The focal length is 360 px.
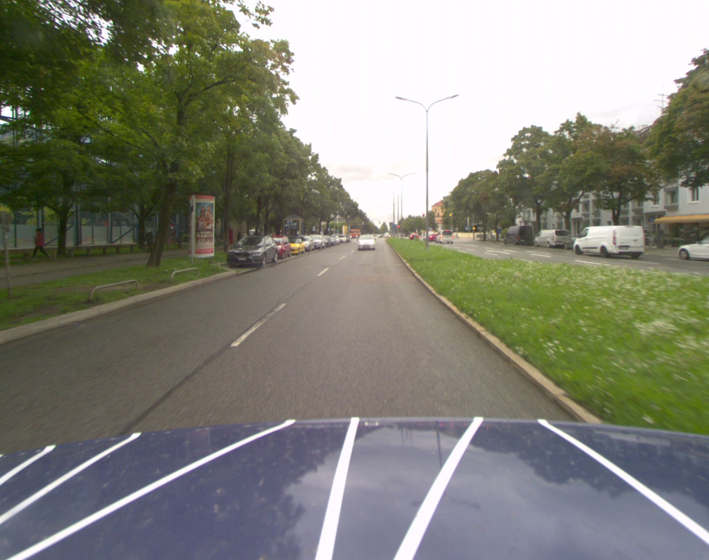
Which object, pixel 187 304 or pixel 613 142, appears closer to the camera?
pixel 187 304

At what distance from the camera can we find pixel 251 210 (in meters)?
44.8

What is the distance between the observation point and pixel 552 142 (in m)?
38.2

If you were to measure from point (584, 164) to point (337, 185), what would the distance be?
42.0m

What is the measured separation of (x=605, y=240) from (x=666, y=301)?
18.4 metres

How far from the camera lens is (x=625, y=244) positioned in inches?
801

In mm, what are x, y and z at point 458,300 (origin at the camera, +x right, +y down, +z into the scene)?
(2123, 397, 7545)

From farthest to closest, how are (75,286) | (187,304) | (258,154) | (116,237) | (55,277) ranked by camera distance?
1. (116,237)
2. (258,154)
3. (55,277)
4. (75,286)
5. (187,304)

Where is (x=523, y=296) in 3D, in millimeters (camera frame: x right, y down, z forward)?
(3145, 282, 6856)

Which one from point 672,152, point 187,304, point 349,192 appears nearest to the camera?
point 187,304

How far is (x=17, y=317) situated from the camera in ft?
24.2

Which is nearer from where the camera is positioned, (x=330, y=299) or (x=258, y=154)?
(x=330, y=299)

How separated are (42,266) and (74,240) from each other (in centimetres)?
2038

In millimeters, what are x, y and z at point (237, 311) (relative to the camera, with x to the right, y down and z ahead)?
(-2653, 692, 8450)

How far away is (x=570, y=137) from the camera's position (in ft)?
143

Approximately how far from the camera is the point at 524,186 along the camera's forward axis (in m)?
45.7

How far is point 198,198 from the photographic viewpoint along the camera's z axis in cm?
2017

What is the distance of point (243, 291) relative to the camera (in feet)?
37.6

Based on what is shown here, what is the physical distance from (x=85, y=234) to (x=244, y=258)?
26997mm

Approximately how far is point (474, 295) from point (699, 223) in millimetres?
41537

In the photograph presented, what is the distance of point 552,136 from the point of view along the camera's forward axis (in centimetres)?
4418

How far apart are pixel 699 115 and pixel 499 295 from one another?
18430mm

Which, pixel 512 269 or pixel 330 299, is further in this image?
pixel 512 269
